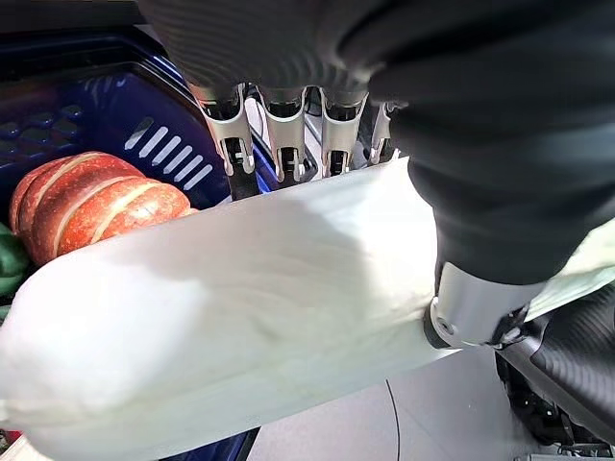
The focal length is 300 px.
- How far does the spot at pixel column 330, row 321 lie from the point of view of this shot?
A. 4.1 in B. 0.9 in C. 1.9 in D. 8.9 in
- A. 4.1 in
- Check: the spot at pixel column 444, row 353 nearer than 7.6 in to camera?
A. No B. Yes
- B. Yes
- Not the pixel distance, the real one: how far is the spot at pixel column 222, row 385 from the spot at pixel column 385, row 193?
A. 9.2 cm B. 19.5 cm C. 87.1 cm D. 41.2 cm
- A. 9.2 cm
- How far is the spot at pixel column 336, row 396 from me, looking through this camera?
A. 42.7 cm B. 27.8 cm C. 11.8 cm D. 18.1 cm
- C. 11.8 cm
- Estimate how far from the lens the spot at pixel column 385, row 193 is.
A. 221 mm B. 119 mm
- B. 119 mm
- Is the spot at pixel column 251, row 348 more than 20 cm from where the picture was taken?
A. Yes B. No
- B. No
